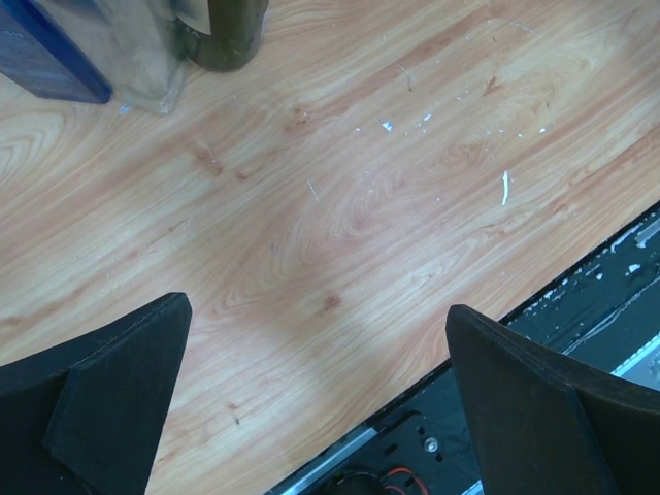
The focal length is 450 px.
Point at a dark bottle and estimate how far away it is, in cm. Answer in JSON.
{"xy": [221, 26], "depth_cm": 29.2}
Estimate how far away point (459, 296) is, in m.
0.443
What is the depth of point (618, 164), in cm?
46.9
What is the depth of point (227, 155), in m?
0.393
